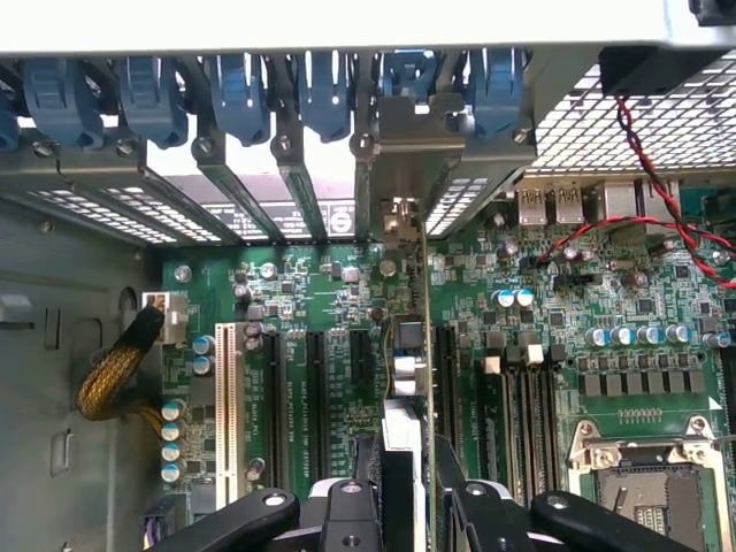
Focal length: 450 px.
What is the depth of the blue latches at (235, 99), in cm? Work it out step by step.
True size ≈ 1.1 cm
Opposite edges: (215, 104), (263, 94)
Size in the image = √((263 − 215)² + (104 − 94)²) = 49 px
Distance from the camera = focal length × true size ÷ size in the image = 450 × 1.1 ÷ 49 = 10.1 cm
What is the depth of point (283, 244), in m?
0.226
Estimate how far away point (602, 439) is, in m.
0.218
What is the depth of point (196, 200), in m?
0.153
